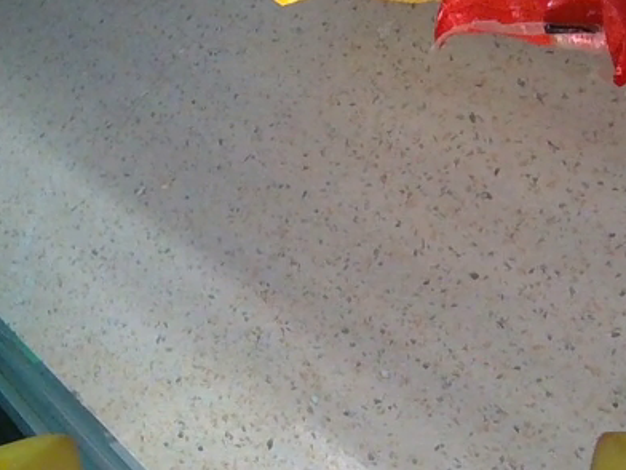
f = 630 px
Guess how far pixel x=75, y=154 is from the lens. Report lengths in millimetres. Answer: Around 453 millimetres
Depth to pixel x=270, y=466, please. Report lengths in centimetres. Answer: Around 32.1 centimetres
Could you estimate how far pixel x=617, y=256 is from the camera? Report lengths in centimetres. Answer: Around 24.9 centimetres
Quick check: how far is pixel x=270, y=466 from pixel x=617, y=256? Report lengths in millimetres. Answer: Around 195 millimetres
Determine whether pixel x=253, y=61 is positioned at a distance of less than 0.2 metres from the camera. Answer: Nope
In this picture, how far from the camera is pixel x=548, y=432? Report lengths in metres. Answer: Around 0.252 metres
